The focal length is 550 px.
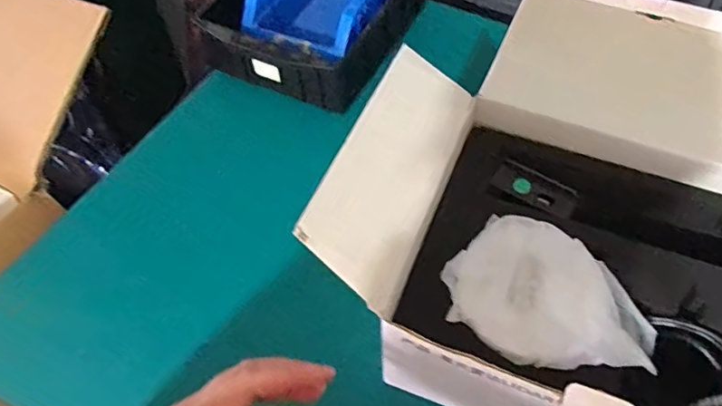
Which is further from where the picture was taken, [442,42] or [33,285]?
[442,42]

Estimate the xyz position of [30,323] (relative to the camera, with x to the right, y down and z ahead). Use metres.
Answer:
(-0.292, 0.107, 0.543)

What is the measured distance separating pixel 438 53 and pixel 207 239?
34.7 cm

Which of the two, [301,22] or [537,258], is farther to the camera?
[301,22]

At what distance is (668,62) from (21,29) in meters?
1.009

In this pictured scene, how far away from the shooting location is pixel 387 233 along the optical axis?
0.354m

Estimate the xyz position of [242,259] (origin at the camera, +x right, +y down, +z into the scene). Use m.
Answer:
(-0.131, 0.064, 0.659)

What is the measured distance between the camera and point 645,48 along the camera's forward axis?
0.503m

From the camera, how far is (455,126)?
16.48 inches

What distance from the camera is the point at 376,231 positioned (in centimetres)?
35.1

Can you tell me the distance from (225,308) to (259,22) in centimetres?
32.9

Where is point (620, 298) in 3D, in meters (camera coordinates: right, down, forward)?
(0.176, 0.065, 0.352)

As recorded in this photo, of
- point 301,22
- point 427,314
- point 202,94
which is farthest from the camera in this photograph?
point 301,22

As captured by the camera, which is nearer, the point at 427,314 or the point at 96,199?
the point at 427,314

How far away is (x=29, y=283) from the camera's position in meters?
0.534

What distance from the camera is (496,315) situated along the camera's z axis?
35.2 cm

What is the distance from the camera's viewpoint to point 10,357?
0.537 metres

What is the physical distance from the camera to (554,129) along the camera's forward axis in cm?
44.2

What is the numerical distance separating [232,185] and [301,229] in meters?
0.324

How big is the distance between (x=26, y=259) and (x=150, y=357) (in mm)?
159

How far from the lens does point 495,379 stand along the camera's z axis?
1.073 feet

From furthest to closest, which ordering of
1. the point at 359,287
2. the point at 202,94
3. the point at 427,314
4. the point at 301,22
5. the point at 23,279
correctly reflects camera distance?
the point at 301,22 → the point at 202,94 → the point at 23,279 → the point at 427,314 → the point at 359,287

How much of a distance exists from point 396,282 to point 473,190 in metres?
0.147
